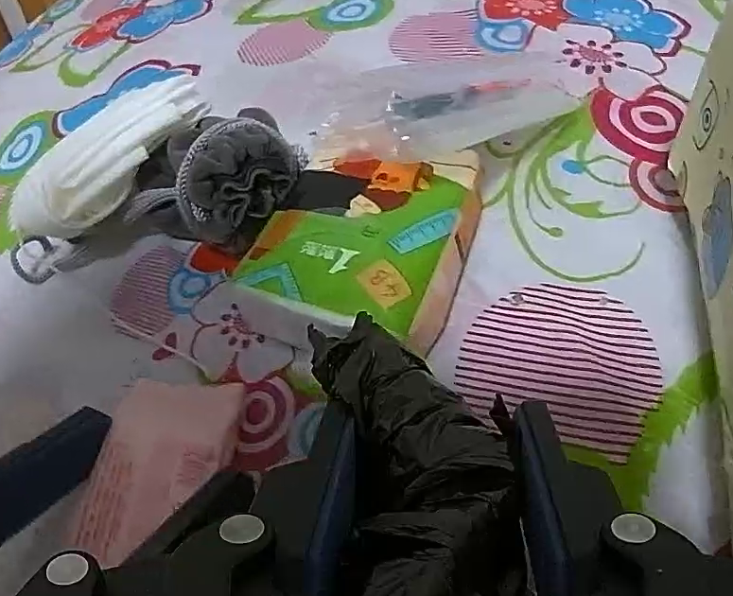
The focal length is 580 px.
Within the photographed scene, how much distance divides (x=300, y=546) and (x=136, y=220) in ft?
0.569

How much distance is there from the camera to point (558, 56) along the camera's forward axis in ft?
0.798

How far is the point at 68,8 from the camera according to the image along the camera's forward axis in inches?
16.61

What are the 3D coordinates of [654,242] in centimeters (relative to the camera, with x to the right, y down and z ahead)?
(9.2, -1.7, 17.1)

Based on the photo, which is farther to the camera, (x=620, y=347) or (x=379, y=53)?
(x=379, y=53)

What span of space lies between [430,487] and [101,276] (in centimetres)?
15.7

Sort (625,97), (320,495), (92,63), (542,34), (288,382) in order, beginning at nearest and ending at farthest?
(320,495)
(288,382)
(625,97)
(542,34)
(92,63)

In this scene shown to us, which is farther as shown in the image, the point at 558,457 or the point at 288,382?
the point at 288,382

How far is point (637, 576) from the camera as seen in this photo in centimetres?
6.6

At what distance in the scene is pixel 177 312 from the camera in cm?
18.5

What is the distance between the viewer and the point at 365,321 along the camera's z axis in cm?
13.5

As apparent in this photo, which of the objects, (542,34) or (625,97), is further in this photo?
(542,34)

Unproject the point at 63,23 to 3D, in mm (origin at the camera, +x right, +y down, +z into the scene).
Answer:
(-259, -221, 399)

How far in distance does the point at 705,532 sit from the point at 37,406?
201mm

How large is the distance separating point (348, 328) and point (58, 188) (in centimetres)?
11.3

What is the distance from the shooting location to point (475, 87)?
0.574 ft

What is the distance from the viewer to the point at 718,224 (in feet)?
0.433

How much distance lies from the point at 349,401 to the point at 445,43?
0.688 ft

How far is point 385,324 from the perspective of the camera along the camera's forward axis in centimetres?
14.4

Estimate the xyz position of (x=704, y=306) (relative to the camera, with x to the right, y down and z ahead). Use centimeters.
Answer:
(10.0, 0.3, 15.4)

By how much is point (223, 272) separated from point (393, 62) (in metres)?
0.136

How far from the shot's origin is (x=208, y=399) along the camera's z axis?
0.154m

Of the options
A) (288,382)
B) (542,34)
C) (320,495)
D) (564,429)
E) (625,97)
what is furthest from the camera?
(542,34)
